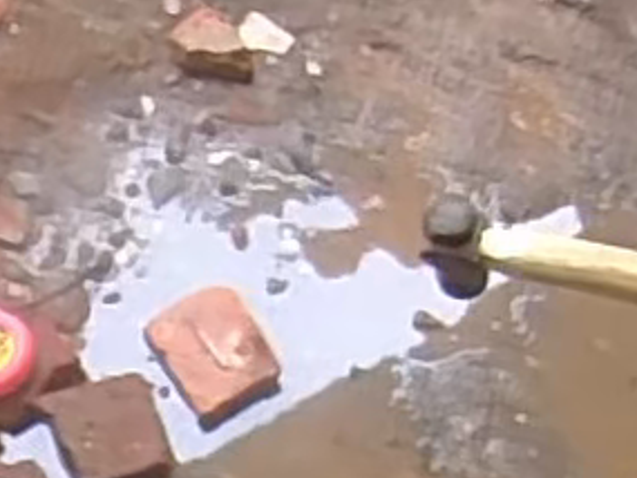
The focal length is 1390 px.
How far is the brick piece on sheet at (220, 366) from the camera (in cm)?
147.4
